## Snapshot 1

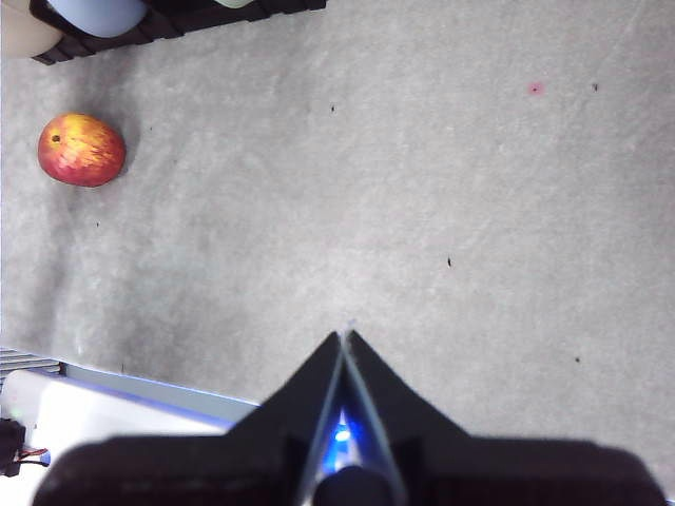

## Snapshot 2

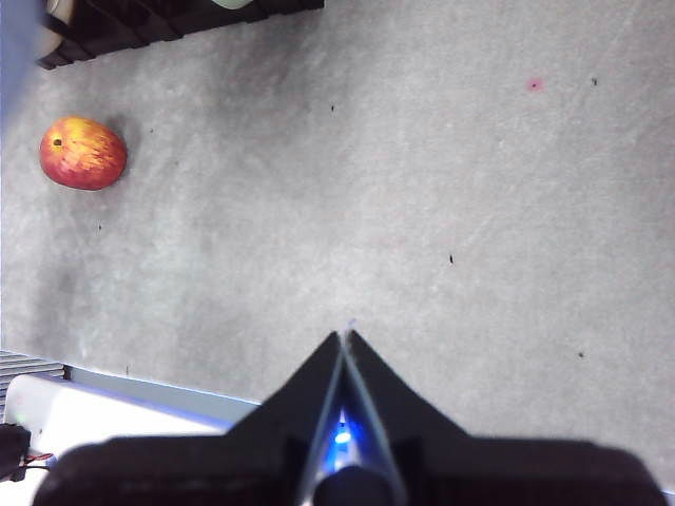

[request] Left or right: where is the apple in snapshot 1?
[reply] Left
